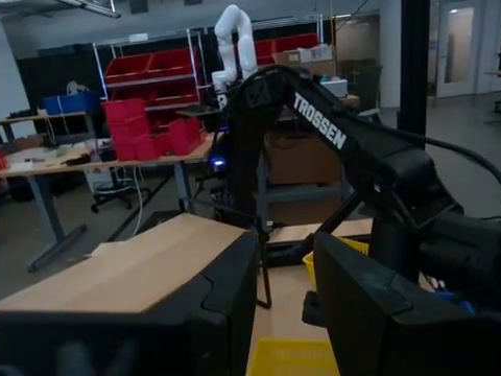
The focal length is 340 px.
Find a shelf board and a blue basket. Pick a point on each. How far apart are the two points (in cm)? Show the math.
Shelf board: pixel (182, 76), depth ≈ 382.6 cm
Blue basket: pixel (82, 102), depth ≈ 363.6 cm
Difference in the image plane ≈ 108.9 cm
Depth difference = 382.6 - 363.6 = 19.0 cm
Total distance = √(difference in the image plane² + depth difference²) = √(108.9² + 19.0²) = 110.5 cm
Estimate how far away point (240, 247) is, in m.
0.091
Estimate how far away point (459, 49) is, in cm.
568.4
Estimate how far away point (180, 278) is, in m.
0.450
